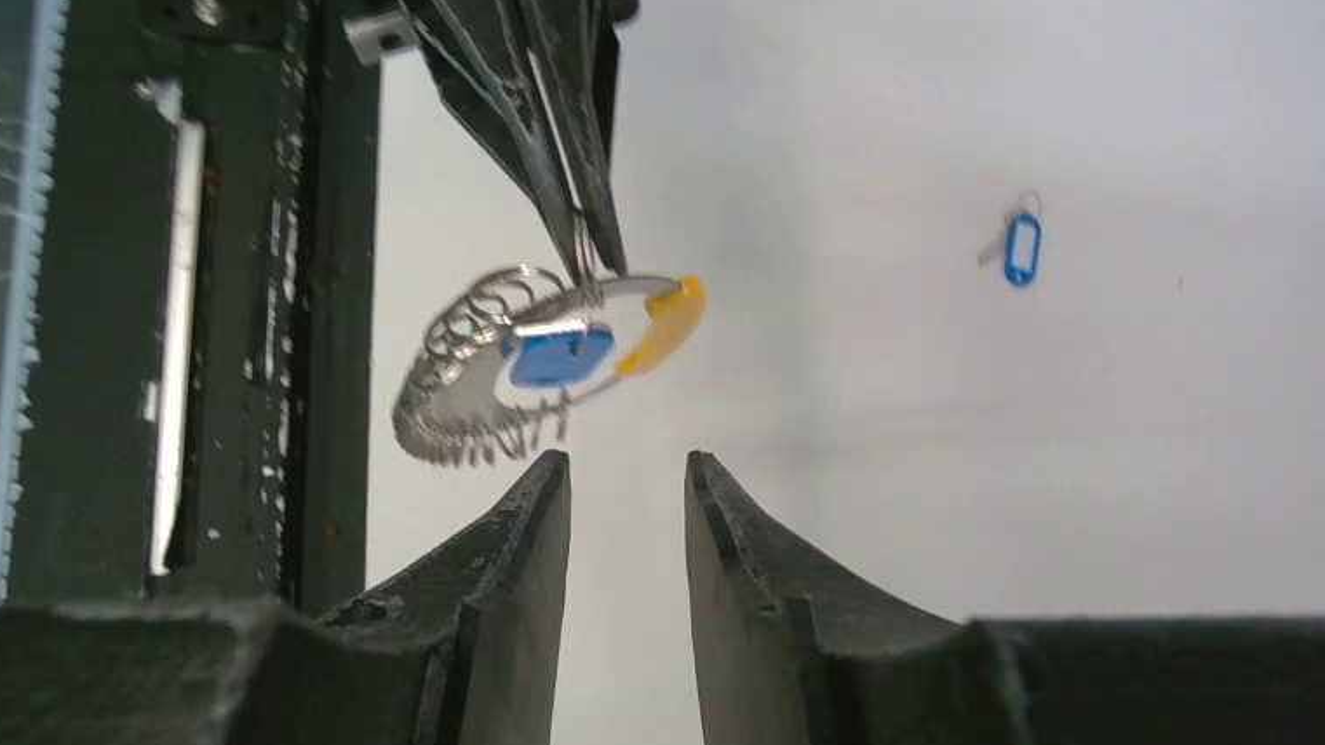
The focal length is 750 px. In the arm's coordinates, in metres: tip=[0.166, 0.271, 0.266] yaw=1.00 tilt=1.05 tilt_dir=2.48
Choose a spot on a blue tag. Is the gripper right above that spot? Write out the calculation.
Blue tag: at (559, 359)
Where the gripper would land: (548, 487)
Offset right in the picture ≈ -0.012 m
Offset up in the picture ≈ 0.027 m
Picture right, in the arm's axes = (cos(yaw), sin(yaw)) = (cos(1.00), sin(1.00)) = (0.540, 0.841)
Picture up, in the arm's axes = (-sin(yaw), cos(yaw)) = (-0.841, 0.540)
Move = offset right · picture right + offset up · picture up = -0.012 · (0.540, 0.841) + 0.027 · (-0.841, 0.540) = (-0.029, 0.004) m
Target = tip + move = (0.166, 0.271) + (-0.029, 0.004) = (0.137, 0.275) m
Distance to move = √((-0.029)² + 0.004²) = 0.029 m
Lined up (within 0.02 m)? 0.029 ≥ 0.02, so no
